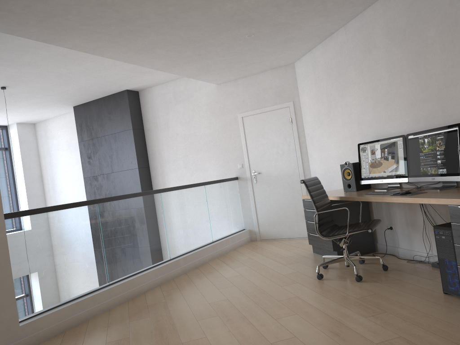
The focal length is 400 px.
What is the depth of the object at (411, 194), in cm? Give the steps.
Opposite edges: (391, 195), (427, 192)
True span ~ 31.7 cm
Span in pixels = sqrt((427 - 391)**2 + (195 - 192)**2) = 36 px
Distance from the camera = focal length * true span / span in pixels = 400 * 31.7 / 36 = 352.2 cm
